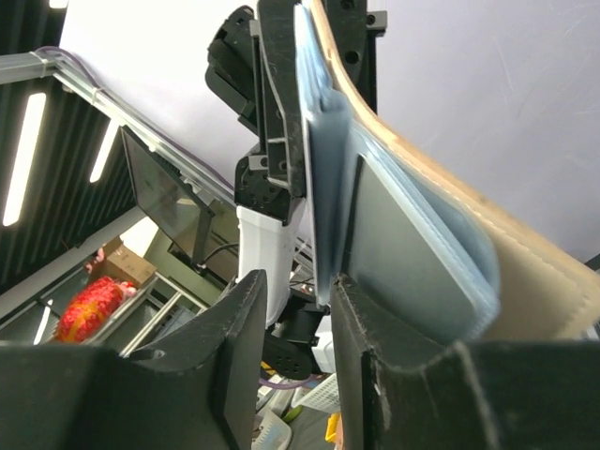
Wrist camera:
The camera's distance to the surface at (97, 144) comes out to 3.58 m.
The surface at (3, 203) has a depth from the camera of 2.87 m.
Measured from the camera, the surface at (206, 176) is 0.77 m away.
Looking through the camera, the surface at (377, 21) is about 0.23 m away.
